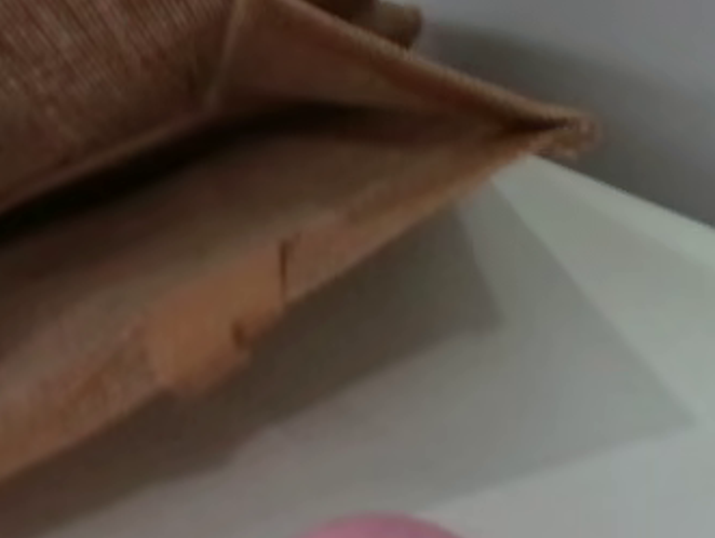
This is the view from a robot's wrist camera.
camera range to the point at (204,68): 44.1 cm
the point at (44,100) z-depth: 43.3 cm
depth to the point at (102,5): 41.5 cm
